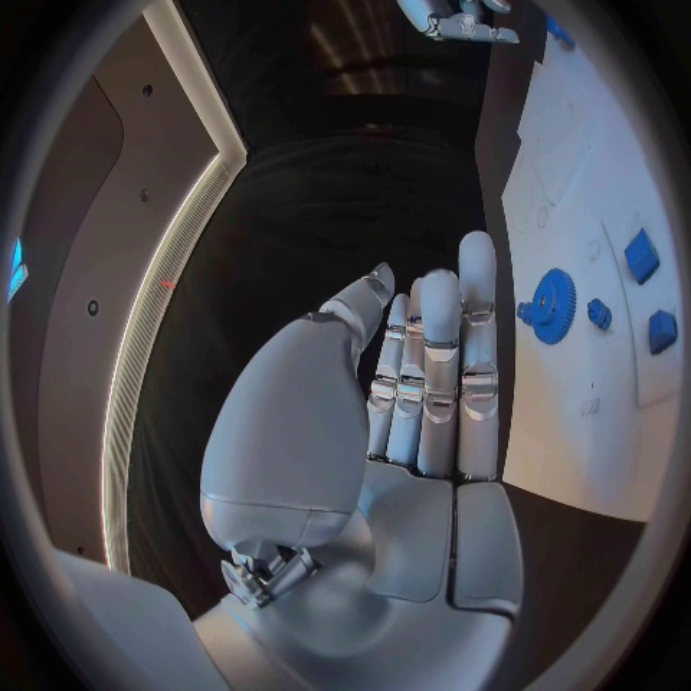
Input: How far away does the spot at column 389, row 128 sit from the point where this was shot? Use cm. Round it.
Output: The range from the camera to the spot at column 389, row 128 is 89 centimetres.
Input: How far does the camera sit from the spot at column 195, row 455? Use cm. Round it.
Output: The distance between the lens and the spot at column 195, row 455 is 67 centimetres.
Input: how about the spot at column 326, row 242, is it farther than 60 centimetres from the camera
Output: yes
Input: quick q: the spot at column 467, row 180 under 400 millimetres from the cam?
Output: no
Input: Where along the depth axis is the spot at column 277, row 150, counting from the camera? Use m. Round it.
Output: From where the picture was taken, the spot at column 277, row 150 is about 1.15 metres away.
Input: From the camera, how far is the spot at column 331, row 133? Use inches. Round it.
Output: The camera sees the spot at column 331, row 133 at a depth of 40 inches.
